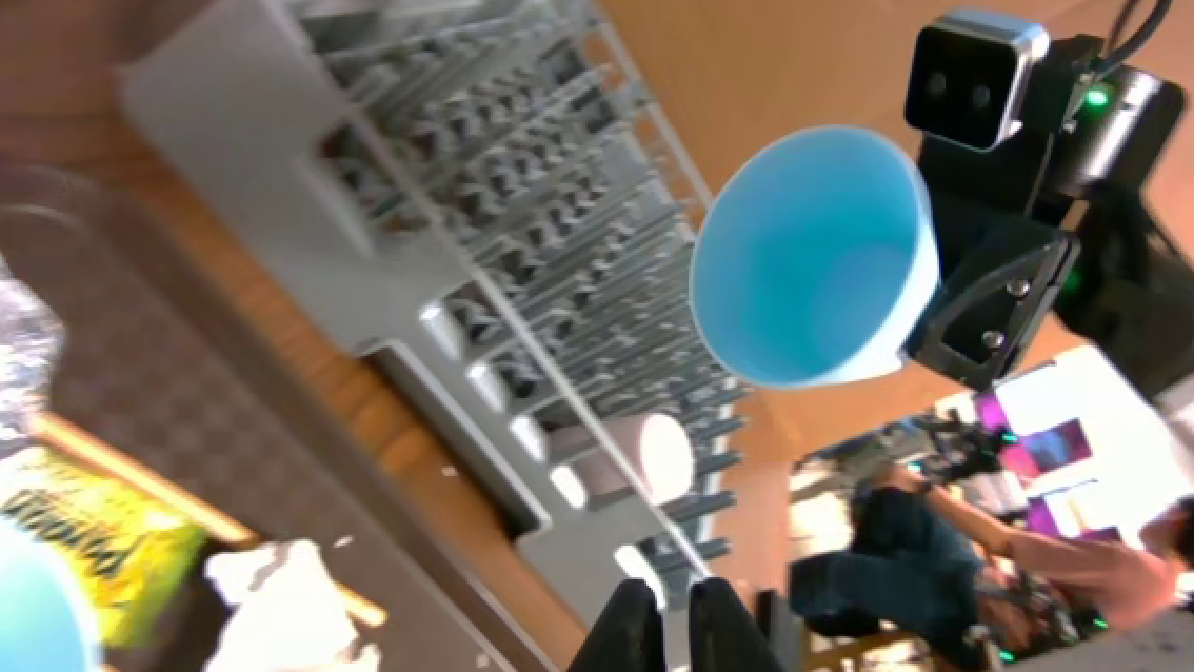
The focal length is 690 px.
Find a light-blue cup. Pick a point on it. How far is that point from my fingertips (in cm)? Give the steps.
Where the fingertips would meet: pixel (667, 611), depth ≈ 9.5 cm
Light-blue cup: pixel (826, 264), depth ≈ 22.1 cm
Ahead = object depth − fingertip depth = 22.1 − 9.5 = 12.6 cm
Right of the fingertips ≈ 5.0 cm
Down from the fingertips ≈ -6.8 cm
Straight-line distance = √(ahead² + right² + down²) = √(12.6² + 5.0² + (-6.8)²) = 15.2 cm
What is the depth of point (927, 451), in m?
2.564
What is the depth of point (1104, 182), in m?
0.310
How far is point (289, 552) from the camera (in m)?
0.285
